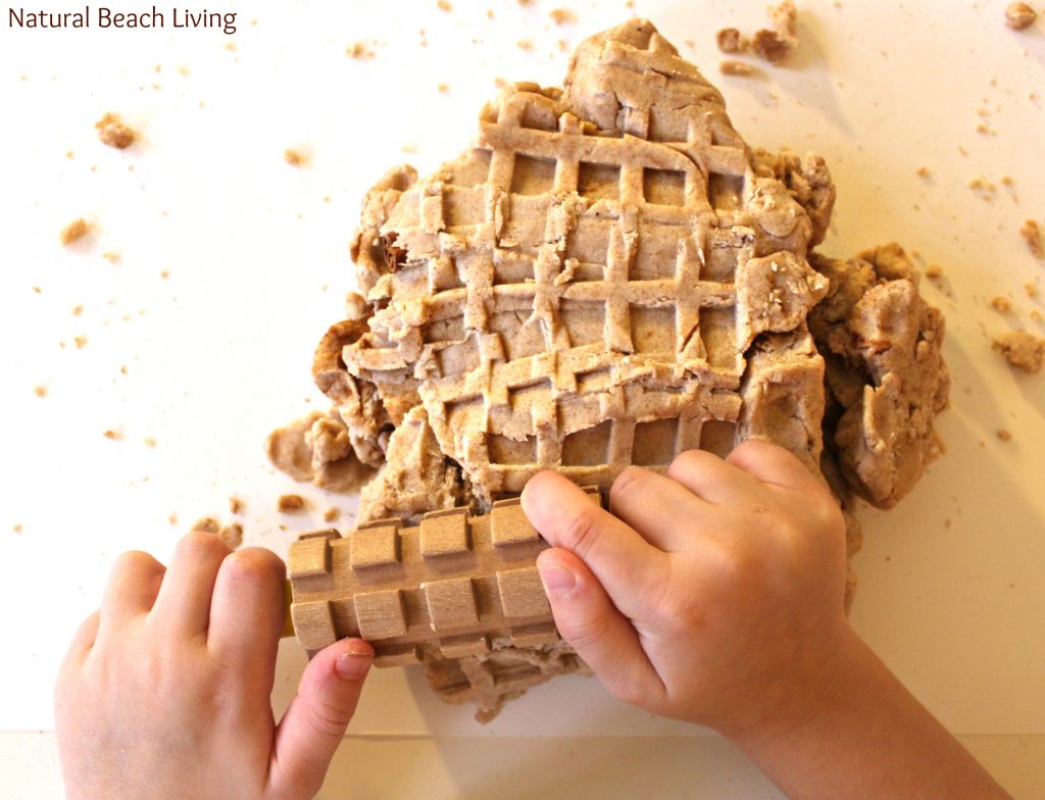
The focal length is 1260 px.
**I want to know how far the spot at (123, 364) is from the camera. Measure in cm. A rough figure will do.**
37 centimetres

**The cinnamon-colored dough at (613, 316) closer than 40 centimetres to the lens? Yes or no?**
yes

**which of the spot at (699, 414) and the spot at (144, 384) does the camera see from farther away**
the spot at (144, 384)

